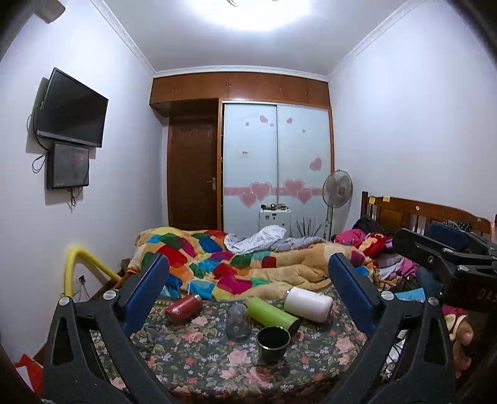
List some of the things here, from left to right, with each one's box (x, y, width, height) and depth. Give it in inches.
1. colorful patchwork blanket: [128, 227, 249, 74], 40.8 in
2. wooden door: [150, 76, 27, 28], 83.8 in
3. red can: [165, 294, 37, 31], 18.7 in
4. wooden door: [167, 118, 52, 112], 113.8 in
5. wooden door: [174, 72, 55, 28], 85.6 in
6. white sliding wardrobe: [223, 103, 108, 134], 93.4 in
7. clear glass cup: [226, 302, 26, 39], 16.3 in
8. wooden door: [228, 72, 53, 28], 87.1 in
9. green bottle: [244, 297, 57, 38], 17.4 in
10. black cup: [256, 326, 35, 38], 13.8 in
11. wooden door: [281, 75, 26, 28], 88.7 in
12. white bottle: [284, 287, 49, 36], 17.8 in
13. wooden door: [307, 79, 23, 29], 89.9 in
14. electric fan: [323, 170, 30, 70], 75.2 in

